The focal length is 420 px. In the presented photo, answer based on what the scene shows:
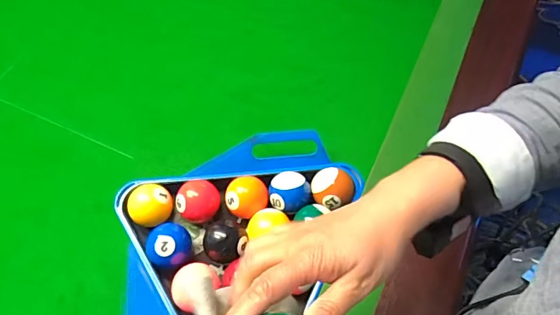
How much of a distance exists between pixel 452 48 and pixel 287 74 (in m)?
0.278

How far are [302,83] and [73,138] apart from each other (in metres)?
0.375

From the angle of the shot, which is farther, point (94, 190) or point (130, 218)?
point (94, 190)

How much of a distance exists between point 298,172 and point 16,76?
54.8 cm

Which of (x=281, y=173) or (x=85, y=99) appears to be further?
(x=85, y=99)

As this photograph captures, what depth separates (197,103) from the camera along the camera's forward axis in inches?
26.19

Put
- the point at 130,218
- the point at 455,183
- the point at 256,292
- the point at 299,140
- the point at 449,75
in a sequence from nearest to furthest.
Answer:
the point at 256,292
the point at 455,183
the point at 130,218
the point at 299,140
the point at 449,75

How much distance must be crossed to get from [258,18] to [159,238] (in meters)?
0.456

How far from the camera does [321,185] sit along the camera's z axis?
0.540m

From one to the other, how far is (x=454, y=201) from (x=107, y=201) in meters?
0.470

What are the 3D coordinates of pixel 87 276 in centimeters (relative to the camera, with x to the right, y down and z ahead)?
(-24.9, 15.4, 54.1)

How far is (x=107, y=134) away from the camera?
2.137 ft

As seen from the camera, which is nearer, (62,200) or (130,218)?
(130,218)

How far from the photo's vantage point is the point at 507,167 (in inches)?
12.63

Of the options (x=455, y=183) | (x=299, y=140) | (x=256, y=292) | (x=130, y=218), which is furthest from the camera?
(x=299, y=140)

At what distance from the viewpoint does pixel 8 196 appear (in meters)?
0.603

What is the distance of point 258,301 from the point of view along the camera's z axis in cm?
26.6

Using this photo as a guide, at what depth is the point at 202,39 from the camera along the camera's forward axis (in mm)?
757

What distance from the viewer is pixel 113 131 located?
2.139 feet

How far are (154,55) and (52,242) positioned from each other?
339mm

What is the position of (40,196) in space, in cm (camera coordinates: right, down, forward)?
(-34.5, 5.6, 60.0)

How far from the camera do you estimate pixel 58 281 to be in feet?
1.767

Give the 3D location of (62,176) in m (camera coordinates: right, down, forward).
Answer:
(-0.320, 0.028, 0.614)
